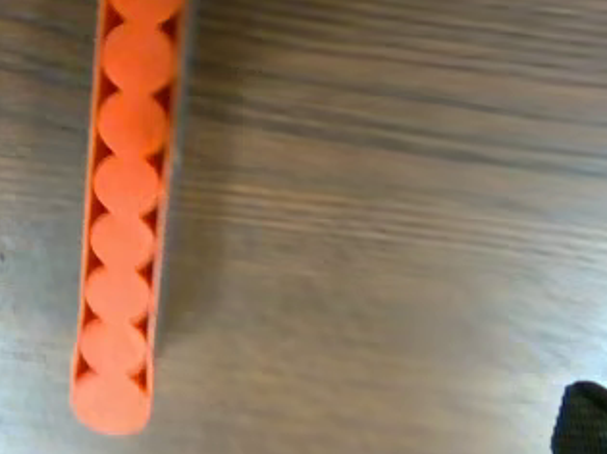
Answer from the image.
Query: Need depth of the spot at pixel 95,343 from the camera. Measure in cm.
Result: 13.7 centimeters, roughly.
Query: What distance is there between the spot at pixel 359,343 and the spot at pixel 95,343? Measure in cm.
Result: Estimated: 6.6 centimeters.
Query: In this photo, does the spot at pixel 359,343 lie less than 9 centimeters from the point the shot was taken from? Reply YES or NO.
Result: NO
